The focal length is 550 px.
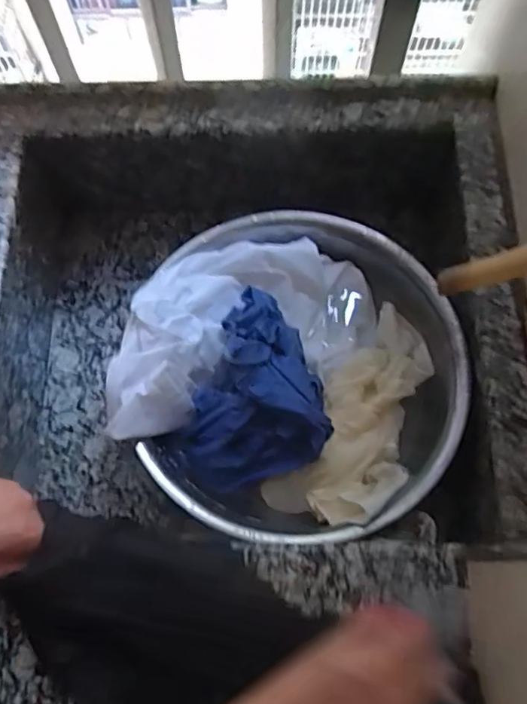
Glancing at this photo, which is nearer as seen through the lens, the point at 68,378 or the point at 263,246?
the point at 263,246

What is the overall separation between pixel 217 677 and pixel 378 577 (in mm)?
152

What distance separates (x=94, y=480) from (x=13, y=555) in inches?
9.58

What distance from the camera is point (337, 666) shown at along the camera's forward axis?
36.7 cm

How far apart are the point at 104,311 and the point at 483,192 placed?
18.18 inches

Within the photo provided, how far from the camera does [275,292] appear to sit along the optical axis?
0.634 m

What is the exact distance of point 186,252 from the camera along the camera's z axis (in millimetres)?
627

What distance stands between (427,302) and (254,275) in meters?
0.194

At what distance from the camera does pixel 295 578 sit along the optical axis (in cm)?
44.8

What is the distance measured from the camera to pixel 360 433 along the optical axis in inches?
23.31

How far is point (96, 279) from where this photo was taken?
28.80 inches

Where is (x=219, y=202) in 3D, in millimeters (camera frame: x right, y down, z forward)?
(-60, -200, 766)

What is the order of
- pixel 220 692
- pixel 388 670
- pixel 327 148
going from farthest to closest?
1. pixel 327 148
2. pixel 220 692
3. pixel 388 670

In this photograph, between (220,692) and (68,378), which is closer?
(220,692)

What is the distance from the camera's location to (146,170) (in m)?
0.700

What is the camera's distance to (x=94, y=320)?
710mm

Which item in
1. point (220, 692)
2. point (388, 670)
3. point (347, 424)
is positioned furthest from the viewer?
point (347, 424)

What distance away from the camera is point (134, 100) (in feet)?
2.038

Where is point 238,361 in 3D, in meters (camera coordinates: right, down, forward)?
(-0.025, 0.010, 0.540)

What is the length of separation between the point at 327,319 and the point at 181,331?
0.578ft

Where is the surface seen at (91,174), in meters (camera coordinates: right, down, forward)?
(-0.215, -0.220, 0.706)

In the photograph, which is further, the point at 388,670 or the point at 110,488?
the point at 110,488

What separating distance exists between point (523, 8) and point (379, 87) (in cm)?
20.0
